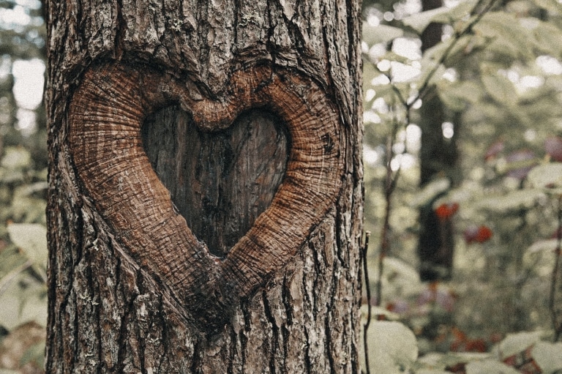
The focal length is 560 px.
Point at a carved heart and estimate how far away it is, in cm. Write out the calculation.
Location: (151, 201)
Edge pixels: (68, 137), (323, 214)
Span in pixels = √((323 − 68)² + (214 − 137)²) = 266 px
True span ≈ 26.0 cm
Distance = focal length × true span ÷ span in pixels = 560 × 26.0 ÷ 266 = 54.7 cm
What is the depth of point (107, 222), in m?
0.550
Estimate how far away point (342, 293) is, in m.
0.593
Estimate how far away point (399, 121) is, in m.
0.800
